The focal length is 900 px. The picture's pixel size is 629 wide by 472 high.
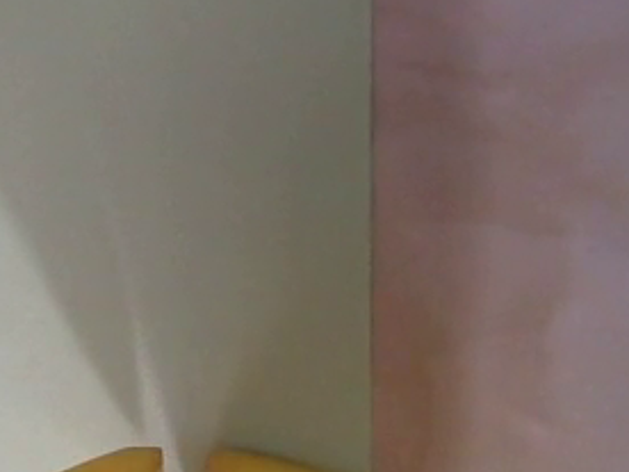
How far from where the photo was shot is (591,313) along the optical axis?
0.232ft

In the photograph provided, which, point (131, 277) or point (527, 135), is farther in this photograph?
point (131, 277)

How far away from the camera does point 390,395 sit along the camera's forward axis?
8.1 cm

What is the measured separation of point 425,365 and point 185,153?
28mm

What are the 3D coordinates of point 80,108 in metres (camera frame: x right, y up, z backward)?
(-0.022, 0.012, -0.083)

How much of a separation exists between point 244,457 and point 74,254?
2.6cm

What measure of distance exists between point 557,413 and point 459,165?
21mm

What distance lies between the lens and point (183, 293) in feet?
0.283

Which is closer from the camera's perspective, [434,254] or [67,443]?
[434,254]

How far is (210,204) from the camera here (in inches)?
3.19

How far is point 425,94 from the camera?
0.228 feet

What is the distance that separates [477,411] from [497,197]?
1.9cm

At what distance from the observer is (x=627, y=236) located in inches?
2.65

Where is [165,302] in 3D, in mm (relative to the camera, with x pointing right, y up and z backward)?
(-15, -6, -88)

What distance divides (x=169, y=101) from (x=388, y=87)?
0.020m

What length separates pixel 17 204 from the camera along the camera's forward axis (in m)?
0.091

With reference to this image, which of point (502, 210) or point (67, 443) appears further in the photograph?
point (67, 443)

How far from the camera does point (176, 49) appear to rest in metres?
0.076

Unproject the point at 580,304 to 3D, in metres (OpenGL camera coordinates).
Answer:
(0.020, -0.005, -0.071)

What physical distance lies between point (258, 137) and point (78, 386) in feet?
0.125

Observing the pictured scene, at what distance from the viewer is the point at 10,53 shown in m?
0.084
